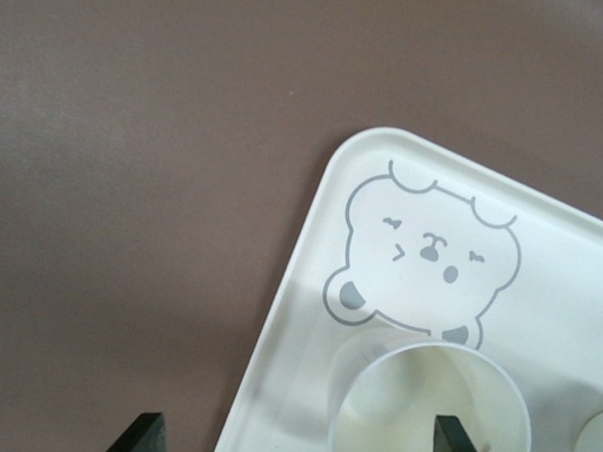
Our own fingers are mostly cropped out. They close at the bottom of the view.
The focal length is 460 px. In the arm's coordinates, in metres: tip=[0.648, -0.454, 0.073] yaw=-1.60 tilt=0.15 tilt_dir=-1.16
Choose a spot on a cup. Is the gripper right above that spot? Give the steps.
Cup: pixel (396, 379)
Going straight down, the gripper lands at: (289, 383)
Gap right in the image: about 0.057 m
Gap up in the image: about 0.000 m
Image right, in the arm's axes = (cos(yaw), sin(yaw)) = (cos(-1.60), sin(-1.60)) = (-0.029, -1.000)
Image up, in the arm's axes = (-sin(yaw), cos(yaw)) = (1.000, -0.029)
Move = gap right * image right + gap up * image up = 0.057 * (-0.029, -1.000) + 0.000 * (1.000, -0.029) = (-0.002, -0.057) m
Goal = tip + move = (0.648, -0.454) + (-0.002, -0.057) = (0.646, -0.511) m
Distance to move = sqrt((-0.002)^2 + (-0.057)^2) = 0.057 m
Lined up (within 0.02 m)? 0.057 >= 0.02, so no
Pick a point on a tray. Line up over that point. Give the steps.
Tray: pixel (420, 240)
Going straight down, the gripper lands at: (289, 383)
Gap right in the image: about 0.071 m
Gap up in the image: about 0.074 m
Image right, in the arm's axes = (cos(yaw), sin(yaw)) = (cos(-1.60), sin(-1.60)) = (-0.029, -1.000)
Image up, in the arm's axes = (-sin(yaw), cos(yaw)) = (1.000, -0.029)
Move = gap right * image right + gap up * image up = 0.071 * (-0.029, -1.000) + 0.074 * (1.000, -0.029) = (0.072, -0.073) m
Goal = tip + move = (0.648, -0.454) + (0.072, -0.073) = (0.720, -0.527) m
Distance to move = sqrt(0.072^2 + (-0.073)^2) = 0.103 m
Lined up to begin with (within 0.02 m)? 0.103 >= 0.02, so no
